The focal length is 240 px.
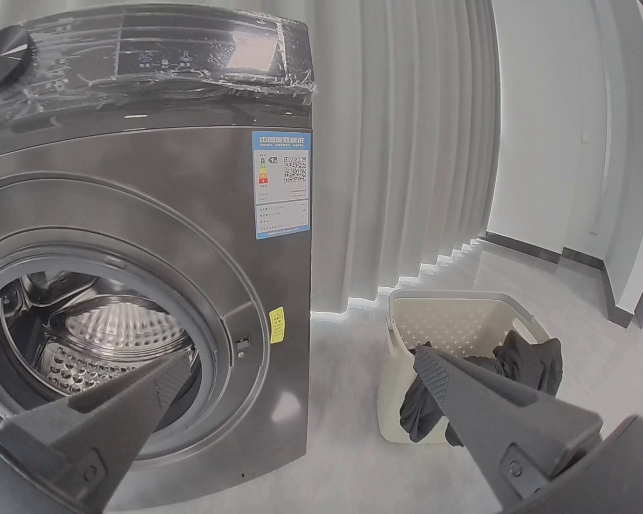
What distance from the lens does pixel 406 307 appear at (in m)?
0.651

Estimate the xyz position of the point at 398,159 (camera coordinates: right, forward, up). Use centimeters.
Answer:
(35.0, 100.9, 42.5)

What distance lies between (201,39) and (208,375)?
1.221 ft

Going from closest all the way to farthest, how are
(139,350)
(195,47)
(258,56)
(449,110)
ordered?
1. (195,47)
2. (258,56)
3. (139,350)
4. (449,110)

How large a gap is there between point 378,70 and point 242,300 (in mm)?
960

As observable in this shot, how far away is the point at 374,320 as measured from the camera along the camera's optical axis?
1071mm

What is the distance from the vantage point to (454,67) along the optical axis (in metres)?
1.011

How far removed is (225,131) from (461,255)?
196.0 cm

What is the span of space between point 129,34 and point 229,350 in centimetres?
35.1

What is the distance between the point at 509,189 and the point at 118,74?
8.311 feet

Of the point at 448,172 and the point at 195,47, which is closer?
the point at 195,47

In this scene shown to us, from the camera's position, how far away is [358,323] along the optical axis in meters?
1.046

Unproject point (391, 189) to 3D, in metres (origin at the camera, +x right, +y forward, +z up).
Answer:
(0.323, 1.062, 0.301)

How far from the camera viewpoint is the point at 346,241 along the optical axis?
37.10 inches

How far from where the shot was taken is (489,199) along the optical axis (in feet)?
6.286

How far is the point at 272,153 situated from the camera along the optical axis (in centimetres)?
22.1

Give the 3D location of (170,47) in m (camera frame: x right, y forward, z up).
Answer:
(-0.120, 0.130, 0.170)

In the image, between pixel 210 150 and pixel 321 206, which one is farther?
pixel 321 206

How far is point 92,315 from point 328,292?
32.82 inches

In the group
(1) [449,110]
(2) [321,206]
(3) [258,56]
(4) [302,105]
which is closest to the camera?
(3) [258,56]

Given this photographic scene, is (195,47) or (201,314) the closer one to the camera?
(195,47)

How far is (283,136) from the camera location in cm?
22.0

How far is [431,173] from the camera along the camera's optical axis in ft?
3.762
